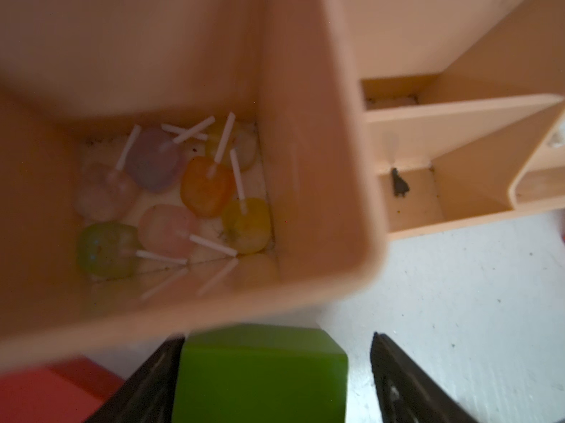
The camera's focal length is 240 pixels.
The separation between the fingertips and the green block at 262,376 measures 0.6 inches.
